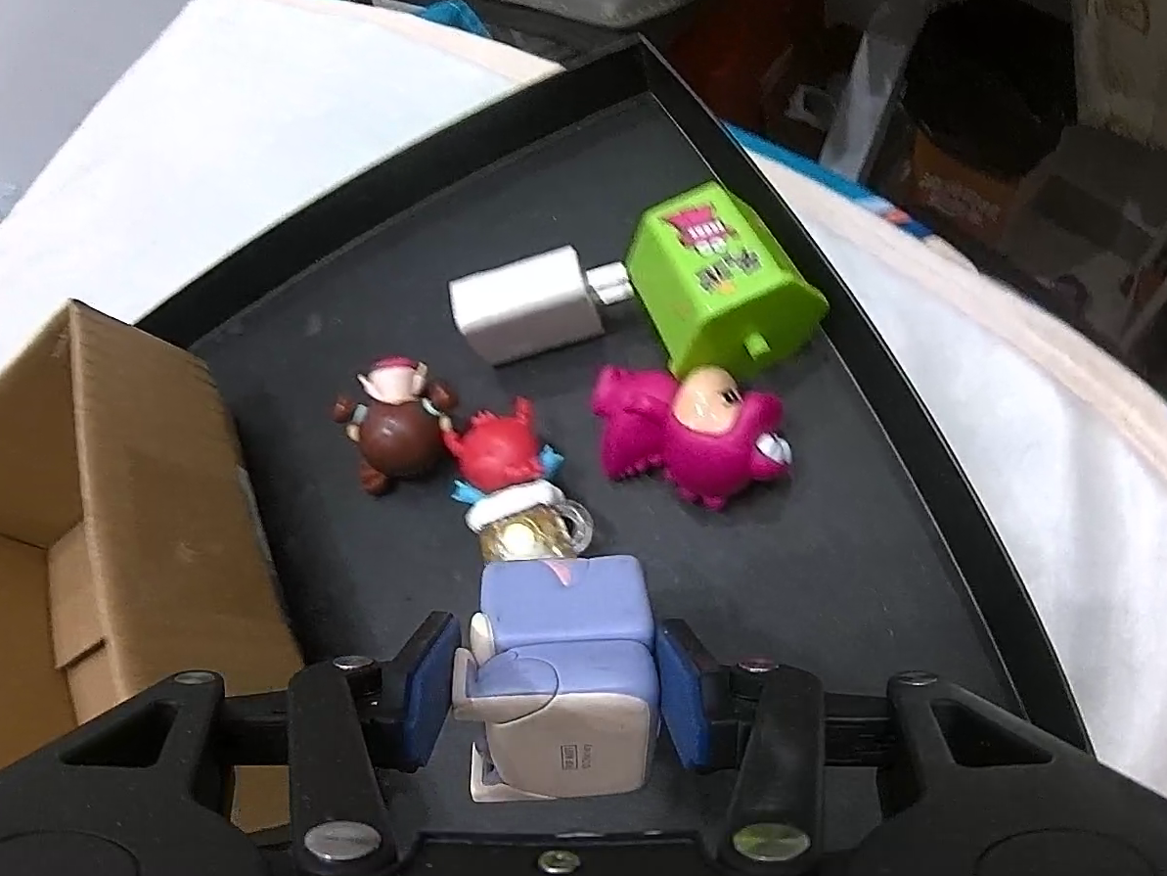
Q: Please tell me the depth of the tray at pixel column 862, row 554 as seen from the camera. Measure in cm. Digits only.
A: 22.4
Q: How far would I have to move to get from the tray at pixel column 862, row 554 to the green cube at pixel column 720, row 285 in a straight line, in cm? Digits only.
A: 9.9
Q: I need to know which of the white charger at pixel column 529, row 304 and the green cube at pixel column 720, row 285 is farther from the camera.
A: white charger
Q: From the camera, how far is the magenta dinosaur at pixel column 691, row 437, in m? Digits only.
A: 0.218
